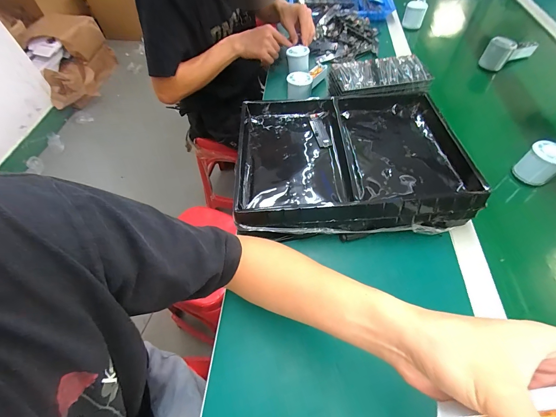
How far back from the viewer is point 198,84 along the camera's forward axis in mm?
733

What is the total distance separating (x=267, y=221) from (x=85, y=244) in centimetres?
25.6

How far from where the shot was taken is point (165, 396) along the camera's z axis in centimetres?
46.2

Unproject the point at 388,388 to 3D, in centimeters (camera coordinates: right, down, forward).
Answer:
(13.9, 22.6, 34.8)

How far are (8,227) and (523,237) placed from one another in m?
0.74

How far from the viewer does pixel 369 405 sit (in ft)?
1.14

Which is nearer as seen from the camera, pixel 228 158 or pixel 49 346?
pixel 49 346

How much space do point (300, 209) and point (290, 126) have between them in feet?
0.78

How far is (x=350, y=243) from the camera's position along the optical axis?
448 mm

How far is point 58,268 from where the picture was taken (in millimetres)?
180

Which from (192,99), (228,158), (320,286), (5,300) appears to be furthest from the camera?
(228,158)

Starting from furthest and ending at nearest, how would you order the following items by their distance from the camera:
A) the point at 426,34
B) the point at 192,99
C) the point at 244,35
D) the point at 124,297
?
the point at 426,34 > the point at 192,99 > the point at 244,35 > the point at 124,297

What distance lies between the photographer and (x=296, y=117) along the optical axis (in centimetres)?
57.8

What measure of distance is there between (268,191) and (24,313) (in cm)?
34.5

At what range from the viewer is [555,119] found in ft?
3.67

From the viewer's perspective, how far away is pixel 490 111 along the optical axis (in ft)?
4.14

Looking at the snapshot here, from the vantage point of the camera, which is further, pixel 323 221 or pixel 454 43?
pixel 454 43

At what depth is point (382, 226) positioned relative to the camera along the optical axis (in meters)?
0.44

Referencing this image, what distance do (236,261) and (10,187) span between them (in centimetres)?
20.6

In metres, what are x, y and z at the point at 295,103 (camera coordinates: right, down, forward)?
(0.037, -0.216, 0.571)

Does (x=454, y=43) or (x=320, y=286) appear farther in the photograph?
(x=454, y=43)

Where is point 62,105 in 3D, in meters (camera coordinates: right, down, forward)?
(-1.418, -0.677, 1.819)

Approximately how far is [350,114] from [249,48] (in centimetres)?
32.2
